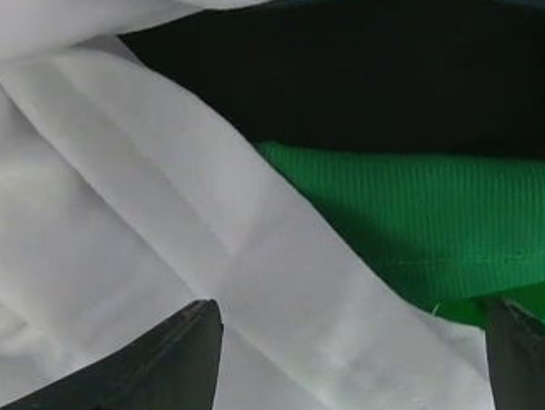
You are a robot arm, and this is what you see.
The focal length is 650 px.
If we only count the gripper's forward direction, how far is the black garment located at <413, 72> from the fingertips?
(A) 2 centimeters
(B) 4 centimeters
=> B
What's the fingertip-to-target distance if the target is the white fabric located at <15, 218>?
(A) 4 centimeters
(B) 8 centimeters
(C) 6 centimeters
=> B
left or right of the jaws: the black garment
(A) left
(B) right
=> B
